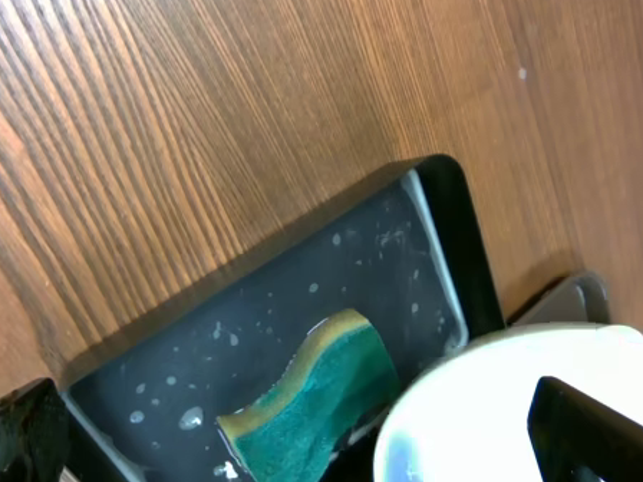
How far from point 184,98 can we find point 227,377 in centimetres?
16.5

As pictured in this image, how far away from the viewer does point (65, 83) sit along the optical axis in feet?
0.699

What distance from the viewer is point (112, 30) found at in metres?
0.219

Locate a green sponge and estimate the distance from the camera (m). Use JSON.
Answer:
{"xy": [319, 395], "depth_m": 0.284}

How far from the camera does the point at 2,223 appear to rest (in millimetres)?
212

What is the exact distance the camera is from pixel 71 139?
0.719 feet

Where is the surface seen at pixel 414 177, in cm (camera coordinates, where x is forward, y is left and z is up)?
(31.6, -6.2, 4.3)

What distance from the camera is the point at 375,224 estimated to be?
0.312 metres

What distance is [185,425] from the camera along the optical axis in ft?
0.903

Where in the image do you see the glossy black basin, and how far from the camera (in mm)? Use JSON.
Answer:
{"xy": [267, 301], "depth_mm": 285}

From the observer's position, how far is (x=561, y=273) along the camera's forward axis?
1.422ft

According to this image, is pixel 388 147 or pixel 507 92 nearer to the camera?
pixel 388 147

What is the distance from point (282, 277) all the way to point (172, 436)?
115 mm

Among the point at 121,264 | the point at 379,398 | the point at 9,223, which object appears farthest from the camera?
the point at 379,398

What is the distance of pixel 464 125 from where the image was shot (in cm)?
34.0

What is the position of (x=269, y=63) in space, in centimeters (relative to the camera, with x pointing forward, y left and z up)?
(26.0, 3.0, 10.0)

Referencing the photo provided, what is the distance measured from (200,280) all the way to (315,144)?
0.107 meters

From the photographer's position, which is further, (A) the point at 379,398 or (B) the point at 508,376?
(A) the point at 379,398

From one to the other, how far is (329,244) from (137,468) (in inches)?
6.88
